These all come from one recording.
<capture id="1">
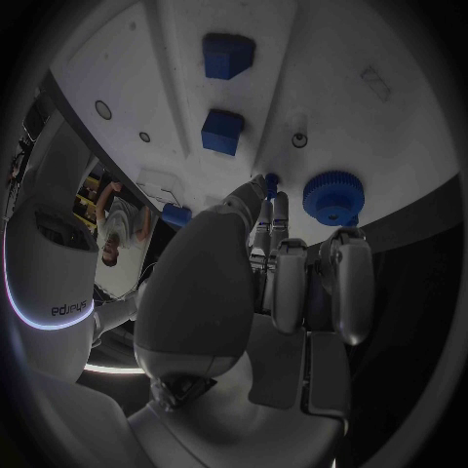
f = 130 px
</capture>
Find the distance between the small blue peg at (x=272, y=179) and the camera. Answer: ~11.9 cm.
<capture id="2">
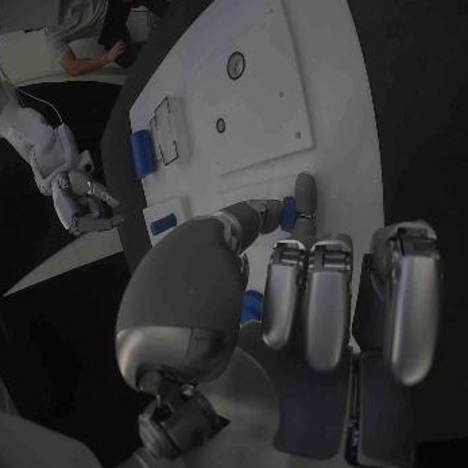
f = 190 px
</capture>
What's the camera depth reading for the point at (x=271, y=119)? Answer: ~13.7 cm.
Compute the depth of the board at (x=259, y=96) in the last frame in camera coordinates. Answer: ~13.7 cm.
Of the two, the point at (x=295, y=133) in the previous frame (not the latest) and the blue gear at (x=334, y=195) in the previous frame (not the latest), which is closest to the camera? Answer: The point at (x=295, y=133) in the previous frame (not the latest).
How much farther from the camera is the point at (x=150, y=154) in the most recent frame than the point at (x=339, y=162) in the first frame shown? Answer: 19.5 cm.
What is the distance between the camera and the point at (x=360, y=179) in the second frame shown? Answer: ~11.4 cm.
